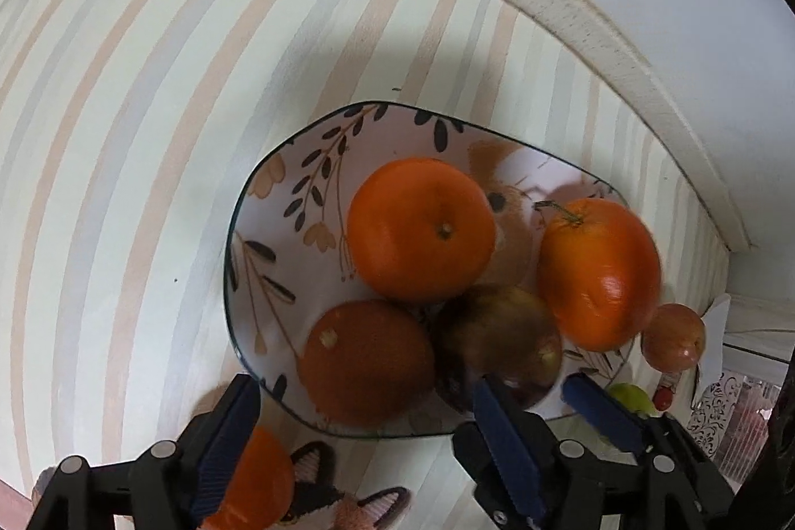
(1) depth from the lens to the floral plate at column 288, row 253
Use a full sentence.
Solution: The distance from the camera to the floral plate at column 288, row 253 is 15.5 centimeters.
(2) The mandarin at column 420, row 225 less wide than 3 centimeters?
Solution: nope
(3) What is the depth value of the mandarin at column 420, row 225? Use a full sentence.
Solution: The mandarin at column 420, row 225 lies at roughly 12.4 centimeters from the camera.
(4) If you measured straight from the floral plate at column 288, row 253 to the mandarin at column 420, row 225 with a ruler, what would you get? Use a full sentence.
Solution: Taking depth into account, the floral plate at column 288, row 253 and the mandarin at column 420, row 225 are 6.3 centimeters apart.
